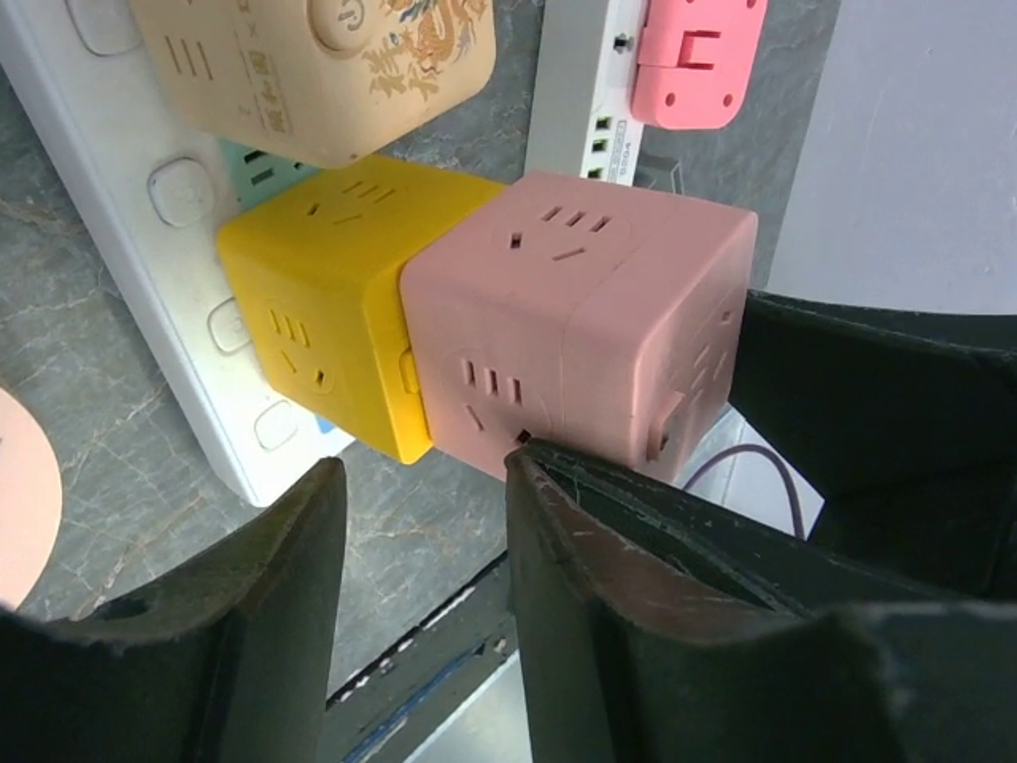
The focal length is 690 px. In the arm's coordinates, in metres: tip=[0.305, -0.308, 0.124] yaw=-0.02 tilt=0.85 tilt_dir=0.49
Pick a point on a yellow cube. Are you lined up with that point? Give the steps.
Yellow cube: at (336, 302)
Where the gripper would land if lowered vertically: (221, 350)
Offset right in the image ≈ 0.005 m
Offset up in the image ≈ 0.027 m
Image right, in the arm's axes = (cos(yaw), sin(yaw)) = (cos(-0.02), sin(-0.02)) = (1.000, -0.020)
Image up, in the arm's axes = (-sin(yaw), cos(yaw)) = (0.020, 1.000)
Move = offset right * image right + offset up * image up = 0.005 * (1.000, -0.020) + 0.027 * (0.020, 1.000) = (0.006, 0.027) m
New position = tip + move = (0.305, -0.308) + (0.006, 0.027) = (0.311, -0.281) m
Distance to move = sqrt(0.006^2 + 0.027^2) = 0.028 m
Lined up (within 0.02 m)? 0.028 >= 0.02, so no
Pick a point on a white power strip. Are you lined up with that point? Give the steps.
White power strip: at (129, 175)
Where the gripper would land if lowered vertically: (221, 350)
Offset right in the image ≈ -0.017 m
Offset up in the image ≈ 0.053 m
Image right, in the arm's axes = (cos(yaw), sin(yaw)) = (cos(-0.02), sin(-0.02)) = (1.000, -0.020)
Image up, in the arm's axes = (-sin(yaw), cos(yaw)) = (0.020, 1.000)
Move = offset right * image right + offset up * image up = -0.017 * (1.000, -0.020) + 0.053 * (0.020, 1.000) = (-0.016, 0.053) m
New position = tip + move = (0.305, -0.308) + (-0.016, 0.053) = (0.289, -0.255) m
Distance to move = sqrt((-0.016)^2 + 0.053^2) = 0.055 m
Lined up (within 0.02 m)? 0.055 >= 0.02, so no
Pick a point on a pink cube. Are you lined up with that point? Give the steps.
Pink cube: at (574, 334)
Where the gripper would land if lowered vertically: (221, 350)
Offset right in the image ≈ 0.017 m
Offset up in the image ≈ 0.033 m
Image right, in the arm's axes = (cos(yaw), sin(yaw)) = (cos(-0.02), sin(-0.02)) = (1.000, -0.020)
Image up, in the arm's axes = (-sin(yaw), cos(yaw)) = (0.020, 1.000)
Move = offset right * image right + offset up * image up = 0.017 * (1.000, -0.020) + 0.033 * (0.020, 1.000) = (0.018, 0.033) m
New position = tip + move = (0.305, -0.308) + (0.018, 0.033) = (0.323, -0.275) m
Distance to move = sqrt(0.018^2 + 0.033^2) = 0.038 m
Lined up (within 0.02 m)? 0.038 >= 0.02, so no
